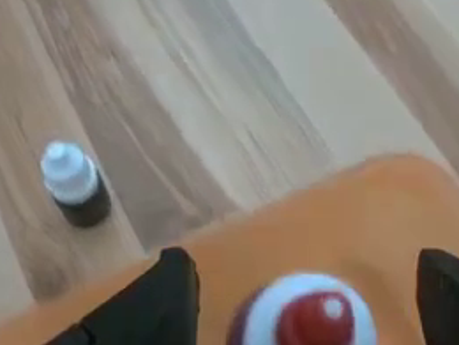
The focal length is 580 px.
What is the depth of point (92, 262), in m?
0.220
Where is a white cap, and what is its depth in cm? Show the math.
Position in the image: (69, 170)
Edges: (50, 191), (86, 154)
Size in the image = sqrt((86 - 50)^2 + (191 - 154)^2) = 52 px
Physical size: about 1.7 cm
Depth = focal length * physical size / size in the image = 580 * 1.7 / 52 = 19.0 cm
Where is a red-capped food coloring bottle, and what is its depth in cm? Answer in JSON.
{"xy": [300, 344], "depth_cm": 11.5}
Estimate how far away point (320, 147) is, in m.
0.249
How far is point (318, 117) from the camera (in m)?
0.255
